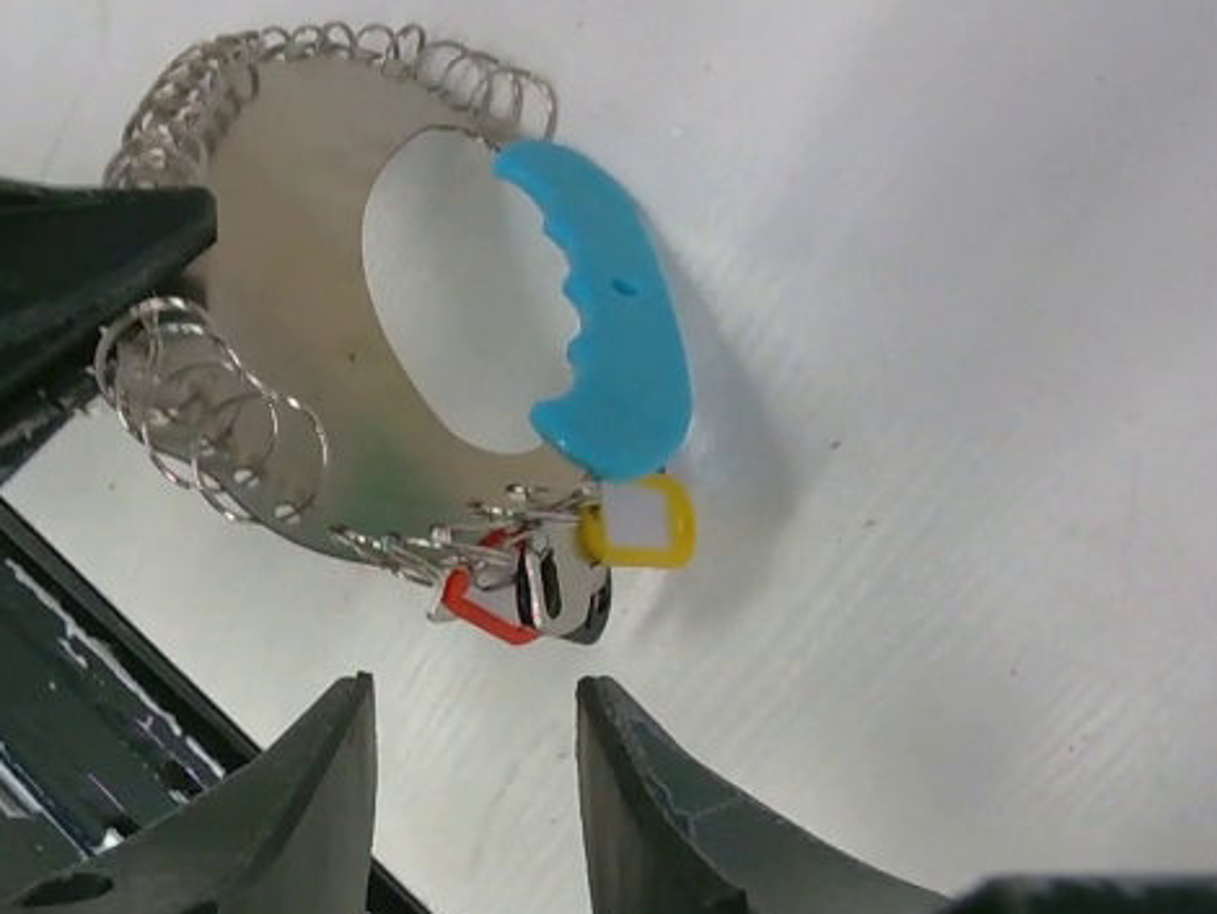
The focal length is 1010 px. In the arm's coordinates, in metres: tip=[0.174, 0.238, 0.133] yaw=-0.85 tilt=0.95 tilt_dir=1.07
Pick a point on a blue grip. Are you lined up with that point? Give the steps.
Blue grip: pixel (620, 423)
Where the gripper would land, going straight down: (682, 636)
Error right in the image ≈ 0.001 m
Error up in the image ≈ 0.047 m
Image right, in the arm's axes = (cos(yaw), sin(yaw)) = (cos(-0.85), sin(-0.85)) = (0.660, -0.751)
Image up, in the arm's axes = (-sin(yaw), cos(yaw)) = (0.751, 0.660)
Move = error right * image right + error up * image up = 0.001 * (0.660, -0.751) + 0.047 * (0.751, 0.660) = (0.036, 0.030) m
Target = tip + move = (0.174, 0.238) + (0.036, 0.030) = (0.210, 0.268) m
Distance to move = sqrt(0.036^2 + 0.030^2) = 0.047 m
Lined up (within 0.02 m)? 0.047 >= 0.02, so no
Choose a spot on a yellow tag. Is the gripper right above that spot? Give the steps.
Yellow tag: pixel (640, 524)
Where the gripper would land, going straight down: (682, 636)
Error right in the image ≈ 0.004 m
Error up in the image ≈ 0.027 m
Image right, in the arm's axes = (cos(yaw), sin(yaw)) = (cos(-0.85), sin(-0.85)) = (0.660, -0.751)
Image up, in the arm's axes = (-sin(yaw), cos(yaw)) = (0.751, 0.660)
Move = error right * image right + error up * image up = 0.004 * (0.660, -0.751) + 0.027 * (0.751, 0.660) = (0.023, 0.015) m
Target = tip + move = (0.174, 0.238) + (0.023, 0.015) = (0.197, 0.253) m
Distance to move = sqrt(0.023^2 + 0.015^2) = 0.027 m
Lined up (within 0.02 m)? 0.027 >= 0.02, so no
